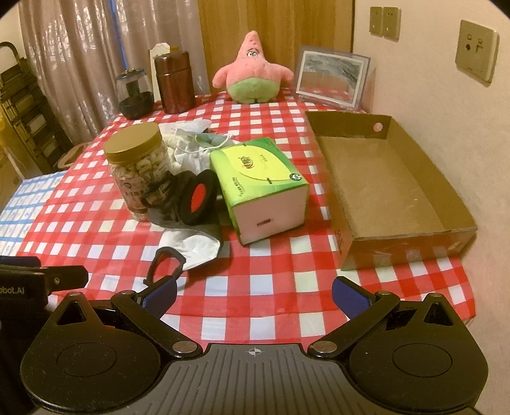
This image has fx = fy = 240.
depth relative to the camera, the pink star toy near (252,70) vs the brown cardboard box near (382,179): farther or closer?
farther
The green tissue pack near (258,188) is fixed in place; which horizontal direction should the brown cardboard box near (382,179) be shifted to reach it?
left
Going from the pink star toy near (252,70) to the green tissue pack near (258,188), what are the camera-frame left/right, up/down and forward/back distances? Use millimeters.
right 10, then down 378, then back 301
Is the green tissue pack near (258,188) narrow enough for gripper fingers that max out at 40 millimetres? (Y/N)
N
On the screen, which way vertically is the pink star toy near (252,70) from the brown cardboard box near (382,179)? Up or down?
up
